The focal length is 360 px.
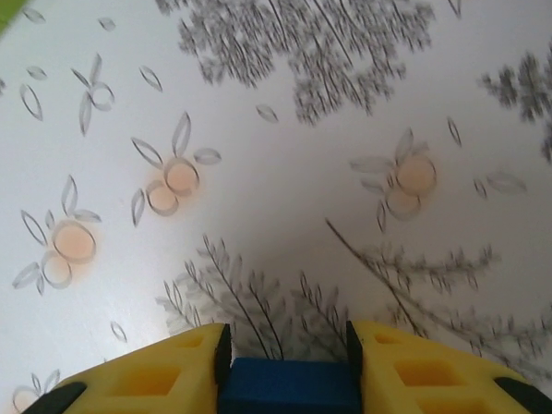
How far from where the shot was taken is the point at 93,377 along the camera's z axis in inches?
2.60

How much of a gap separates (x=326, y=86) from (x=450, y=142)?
0.113 ft

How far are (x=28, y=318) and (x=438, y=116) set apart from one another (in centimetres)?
12.8

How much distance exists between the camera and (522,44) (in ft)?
0.280

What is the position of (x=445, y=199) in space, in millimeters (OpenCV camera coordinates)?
(43, -2, 90)

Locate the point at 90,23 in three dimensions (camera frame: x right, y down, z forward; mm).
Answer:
(-51, -50, 98)

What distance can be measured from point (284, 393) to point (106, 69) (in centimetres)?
9.4

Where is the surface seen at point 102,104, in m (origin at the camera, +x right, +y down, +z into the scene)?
(-0.048, -0.028, 0.099)

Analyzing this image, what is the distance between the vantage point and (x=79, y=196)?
0.335ft

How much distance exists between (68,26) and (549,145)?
0.426 ft

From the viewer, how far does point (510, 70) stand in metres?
0.086

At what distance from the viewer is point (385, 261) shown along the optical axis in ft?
0.305

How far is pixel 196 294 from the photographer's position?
100 mm

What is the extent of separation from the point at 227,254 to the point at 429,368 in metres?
0.055

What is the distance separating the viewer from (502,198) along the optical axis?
0.088 metres

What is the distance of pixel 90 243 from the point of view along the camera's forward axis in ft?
0.337

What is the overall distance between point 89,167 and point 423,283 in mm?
96

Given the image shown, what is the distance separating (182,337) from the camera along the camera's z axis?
3.22 inches
